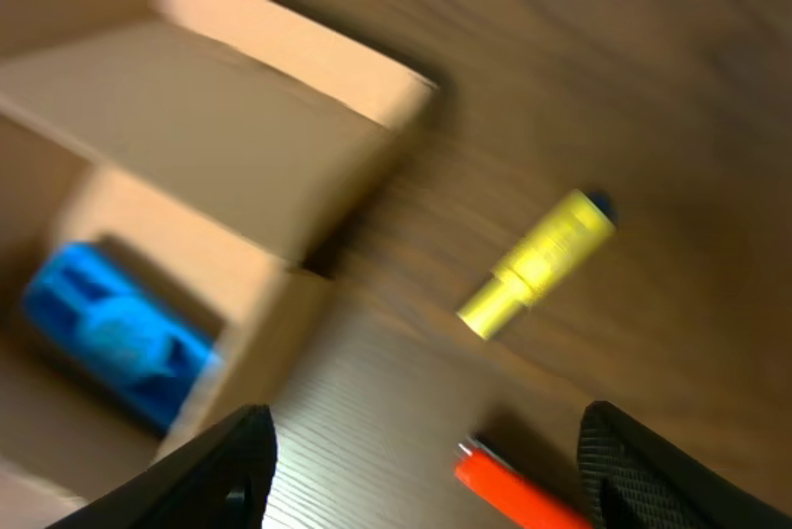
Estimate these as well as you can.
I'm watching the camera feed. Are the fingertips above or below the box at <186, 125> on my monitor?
Below
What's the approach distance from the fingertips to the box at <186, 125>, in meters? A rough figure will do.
0.19 m
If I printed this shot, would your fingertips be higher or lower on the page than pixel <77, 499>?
Higher
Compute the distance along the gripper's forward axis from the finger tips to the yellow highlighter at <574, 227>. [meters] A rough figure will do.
0.21 m
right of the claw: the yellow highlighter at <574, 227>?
Yep
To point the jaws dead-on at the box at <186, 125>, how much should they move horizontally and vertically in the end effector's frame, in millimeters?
128 mm left and 33 mm up
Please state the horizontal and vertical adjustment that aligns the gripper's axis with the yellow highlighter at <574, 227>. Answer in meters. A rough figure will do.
0.09 m right and 0.03 m down
